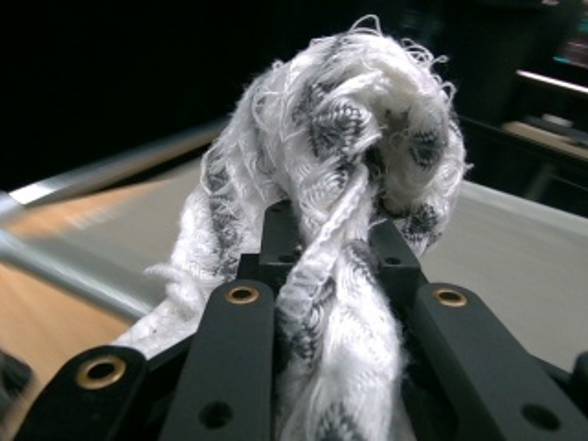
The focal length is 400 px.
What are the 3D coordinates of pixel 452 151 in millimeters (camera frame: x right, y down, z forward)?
(40, -17, 101)

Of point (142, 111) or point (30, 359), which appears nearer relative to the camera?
point (30, 359)

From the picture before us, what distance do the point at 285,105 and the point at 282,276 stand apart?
0.138 feet

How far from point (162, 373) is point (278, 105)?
2.69 inches

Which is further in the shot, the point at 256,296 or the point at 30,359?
the point at 30,359

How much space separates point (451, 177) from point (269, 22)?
1625mm

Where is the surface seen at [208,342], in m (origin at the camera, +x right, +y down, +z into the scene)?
(-0.013, 0.019, 0.061)

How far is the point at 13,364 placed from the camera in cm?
21.2

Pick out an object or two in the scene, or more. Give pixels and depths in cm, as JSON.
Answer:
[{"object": "black-and-white patterned cloth", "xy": [342, 157], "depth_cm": 9.2}]

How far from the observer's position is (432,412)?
2.63 inches

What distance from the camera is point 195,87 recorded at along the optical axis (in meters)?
1.394

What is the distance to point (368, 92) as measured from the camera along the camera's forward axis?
9.2 centimetres

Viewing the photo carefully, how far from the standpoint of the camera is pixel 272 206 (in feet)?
0.339

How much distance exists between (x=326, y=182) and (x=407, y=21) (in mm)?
1768

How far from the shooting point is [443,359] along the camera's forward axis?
62 mm

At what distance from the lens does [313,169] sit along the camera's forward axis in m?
0.094

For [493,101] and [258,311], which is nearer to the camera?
[258,311]

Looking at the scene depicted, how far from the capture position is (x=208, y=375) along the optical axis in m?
0.055
